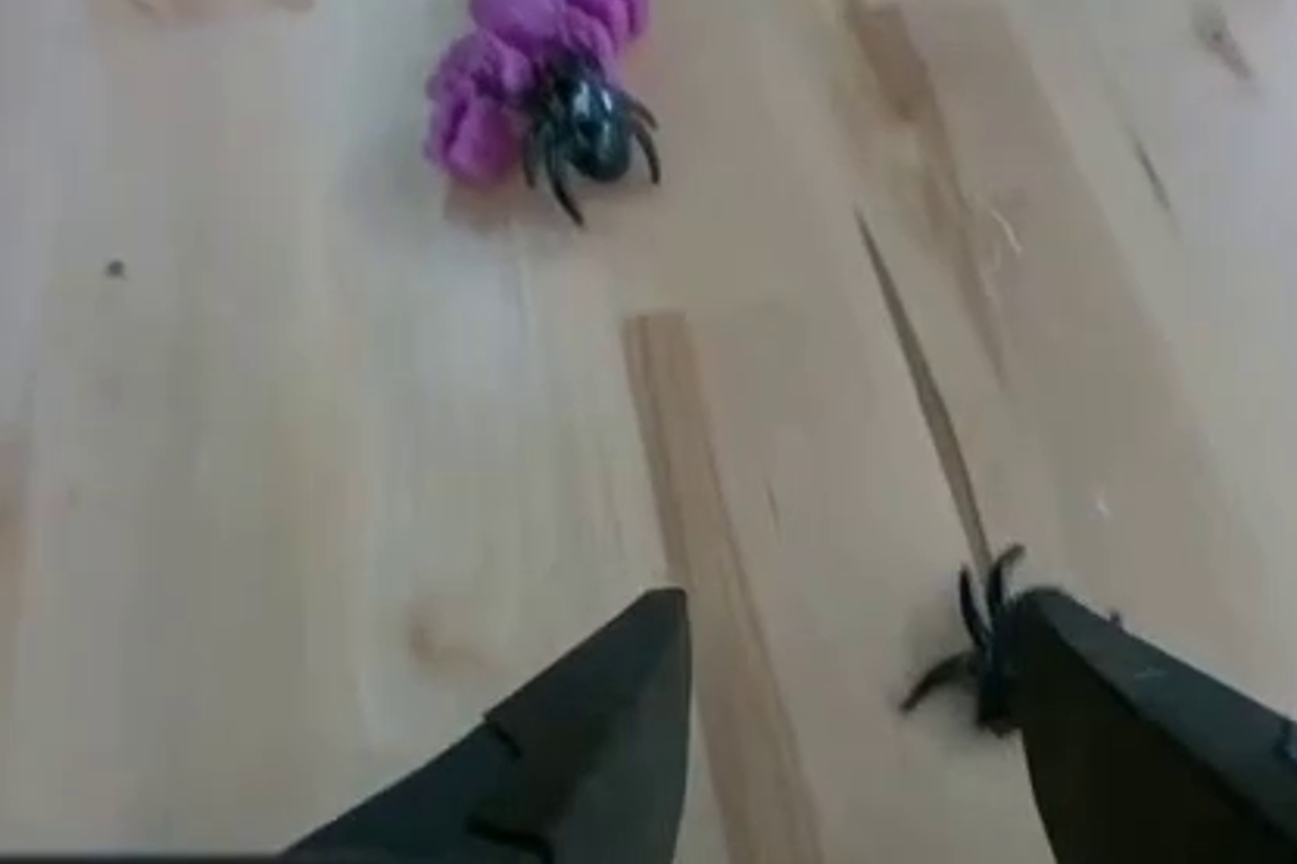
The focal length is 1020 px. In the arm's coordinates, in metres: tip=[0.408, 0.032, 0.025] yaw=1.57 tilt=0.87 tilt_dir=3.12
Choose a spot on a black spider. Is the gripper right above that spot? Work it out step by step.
Black spider: pixel (983, 653)
Going straight down, the gripper lands at: (851, 732)
Offset right in the image ≈ 0.019 m
Offset up in the image ≈ 0.011 m
Image right, in the arm's axes = (cos(yaw), sin(yaw)) = (cos(1.57), sin(1.57)) = (0.001, 1.000)
Image up, in the arm's axes = (-sin(yaw), cos(yaw)) = (-1.000, 0.001)
Move = offset right * image right + offset up * image up = 0.019 * (0.001, 1.000) + 0.011 * (-1.000, 0.001) = (-0.011, 0.019) m
Goal = tip + move = (0.408, 0.032) + (-0.011, 0.019) = (0.397, 0.051) m
Length of the move = sqrt((-0.011)^2 + 0.019^2) = 0.022 m
Lined up (within 0.02 m)? 0.022 >= 0.02, so no
